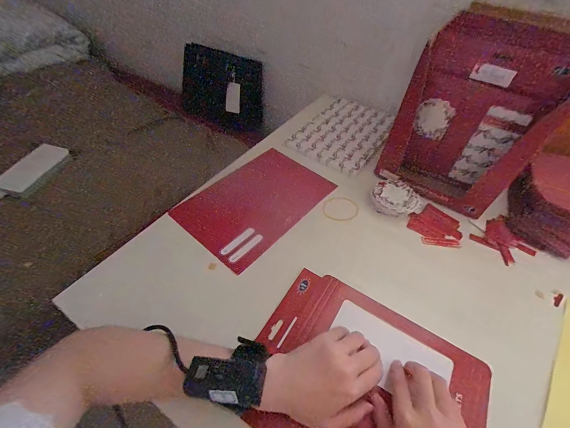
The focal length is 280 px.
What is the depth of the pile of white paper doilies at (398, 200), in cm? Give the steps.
Opposite edges: (370, 195), (427, 201)
Real size ≈ 10.3 cm
Apparent size = √((427 − 370)² + (201 − 195)²) = 57 px
Distance from the camera = focal length × real size / apparent size = 280 × 10.3 / 57 = 50.6 cm
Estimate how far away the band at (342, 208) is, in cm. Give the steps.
Opposite edges: (321, 208), (359, 208)
Real size ≈ 6.6 cm
Apparent size = 359 − 321 = 38 px
Distance from the camera = focal length × real size / apparent size = 280 × 6.6 / 38 = 48.6 cm
